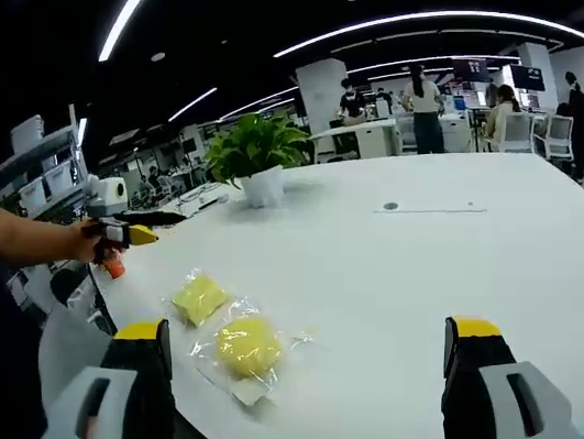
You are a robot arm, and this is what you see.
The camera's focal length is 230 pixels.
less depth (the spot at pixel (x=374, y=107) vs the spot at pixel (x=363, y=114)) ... the spot at pixel (x=363, y=114)
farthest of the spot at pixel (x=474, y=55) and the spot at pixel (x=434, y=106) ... the spot at pixel (x=474, y=55)
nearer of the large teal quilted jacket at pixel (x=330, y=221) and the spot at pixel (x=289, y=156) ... large teal quilted jacket not visible
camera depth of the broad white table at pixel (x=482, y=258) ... 0.3 m
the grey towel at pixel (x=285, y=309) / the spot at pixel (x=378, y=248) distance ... can't see any grey towel
